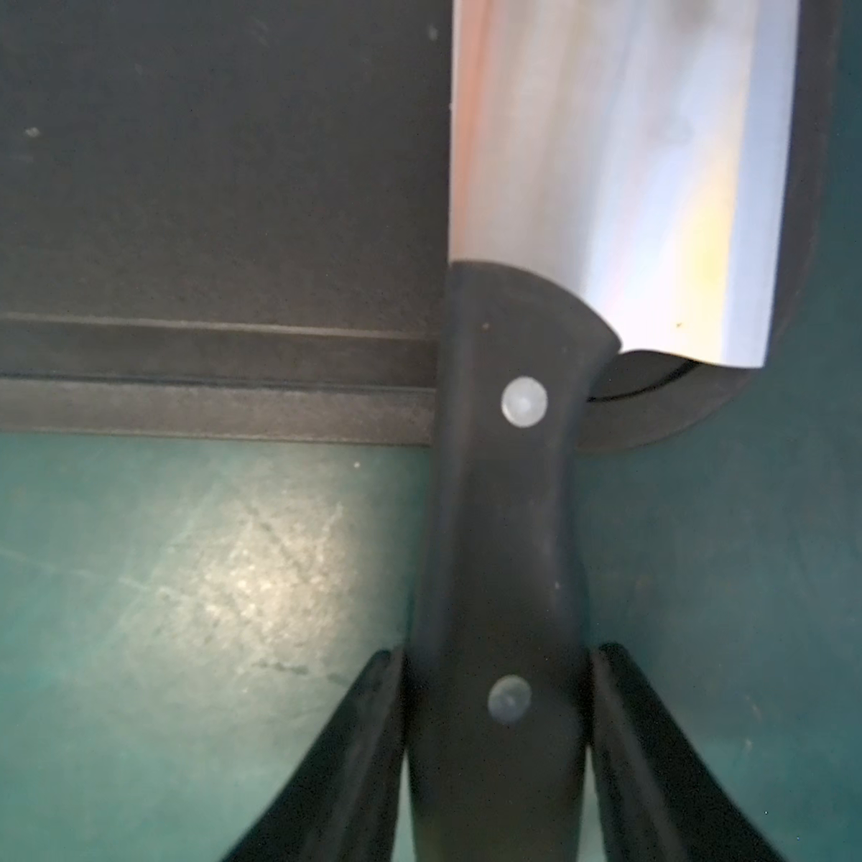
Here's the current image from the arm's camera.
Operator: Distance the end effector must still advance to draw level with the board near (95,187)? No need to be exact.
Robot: around 4 centimeters
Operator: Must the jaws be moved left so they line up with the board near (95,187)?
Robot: yes
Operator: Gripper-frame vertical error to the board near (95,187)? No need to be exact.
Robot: 8 centimeters up
